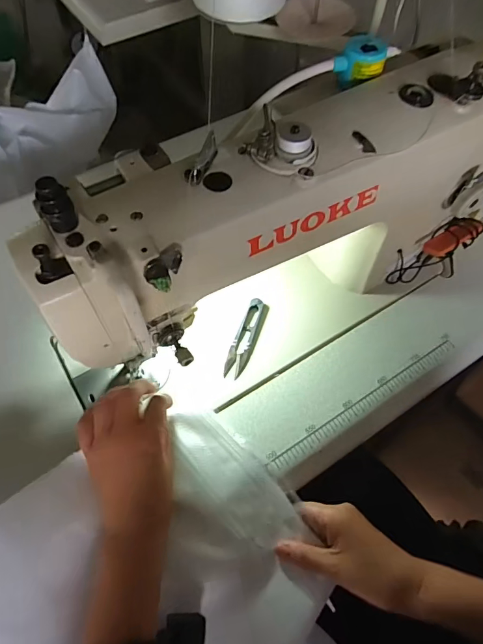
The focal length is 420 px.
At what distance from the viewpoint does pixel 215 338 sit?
0.491 m

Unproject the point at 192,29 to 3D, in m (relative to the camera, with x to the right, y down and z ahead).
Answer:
(-0.135, -0.808, 1.171)

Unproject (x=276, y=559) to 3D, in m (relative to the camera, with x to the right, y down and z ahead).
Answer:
(0.034, 0.224, 0.391)

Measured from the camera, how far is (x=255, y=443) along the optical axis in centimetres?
42.8

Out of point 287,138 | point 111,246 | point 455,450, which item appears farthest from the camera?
point 455,450

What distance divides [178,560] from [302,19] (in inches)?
31.32

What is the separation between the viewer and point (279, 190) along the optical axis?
1.014 feet

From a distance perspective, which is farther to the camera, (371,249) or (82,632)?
(371,249)

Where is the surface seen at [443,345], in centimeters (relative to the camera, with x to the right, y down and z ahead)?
(24.2, 2.9, 49.7)

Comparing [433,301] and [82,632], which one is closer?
[82,632]

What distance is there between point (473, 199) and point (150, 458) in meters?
0.400

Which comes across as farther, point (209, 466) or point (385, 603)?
point (209, 466)

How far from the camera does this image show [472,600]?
339 millimetres

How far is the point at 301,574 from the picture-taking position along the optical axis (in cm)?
38.4

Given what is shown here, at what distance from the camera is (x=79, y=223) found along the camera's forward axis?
0.924ft

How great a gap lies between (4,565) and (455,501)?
840 mm

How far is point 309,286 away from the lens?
53.1cm

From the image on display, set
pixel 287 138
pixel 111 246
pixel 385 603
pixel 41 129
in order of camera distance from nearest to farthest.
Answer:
pixel 111 246 → pixel 287 138 → pixel 385 603 → pixel 41 129

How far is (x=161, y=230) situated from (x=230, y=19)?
0.575 m

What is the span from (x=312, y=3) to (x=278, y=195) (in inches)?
22.23

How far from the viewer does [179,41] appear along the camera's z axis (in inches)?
48.67

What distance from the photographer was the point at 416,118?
349mm

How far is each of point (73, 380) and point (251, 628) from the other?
0.298 meters
